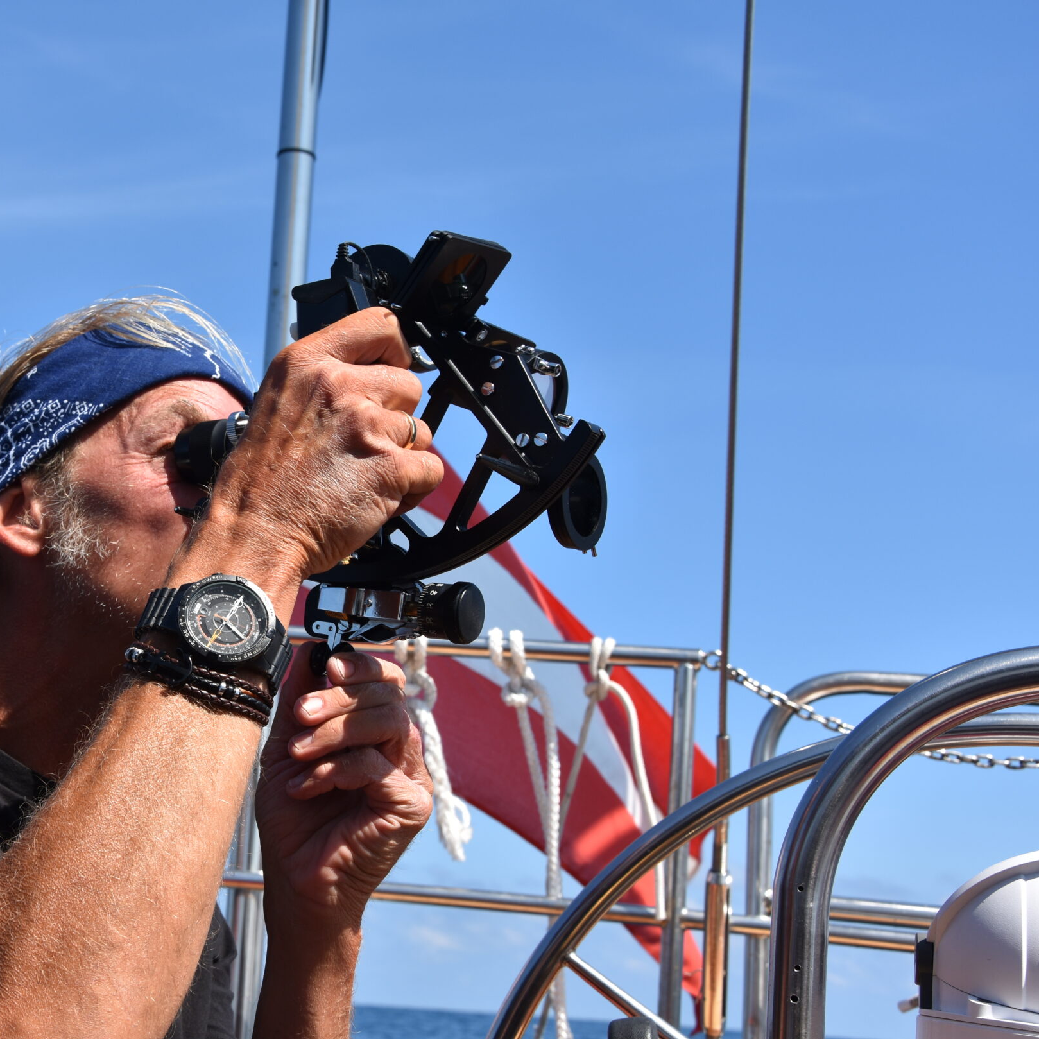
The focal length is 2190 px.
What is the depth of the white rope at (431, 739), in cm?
245.0
